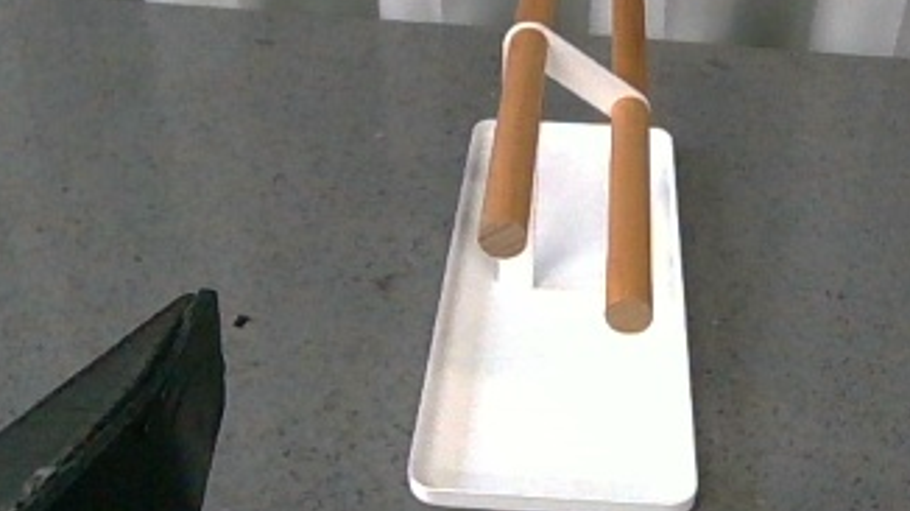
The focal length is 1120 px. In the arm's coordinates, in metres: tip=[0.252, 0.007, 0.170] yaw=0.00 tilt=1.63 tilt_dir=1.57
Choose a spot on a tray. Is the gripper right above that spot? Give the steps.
Tray: at (554, 383)
Where the gripper would land: below the image
Offset right in the image ~ -0.005 m
Offset up in the image ~ 0.276 m
Image right, in the arm's axes = (cos(yaw), sin(yaw)) = (cos(0.00), sin(0.00)) = (1.000, 0.000)
Image up, in the arm's axes = (-sin(yaw), cos(yaw)) = (0.000, 1.000)
Move = offset right * image right + offset up * image up = -0.005 * (1.000, 0.000) + 0.276 * (0.000, 1.000) = (-0.005, 0.276) m
New position = tip + move = (0.252, 0.007) + (-0.005, 0.276) = (0.247, 0.283) m
Distance to move = sqrt((-0.005)**2 + 0.276**2) = 0.276 m
Lined up (within 0.02 m)? 0.276 >= 0.02, so no
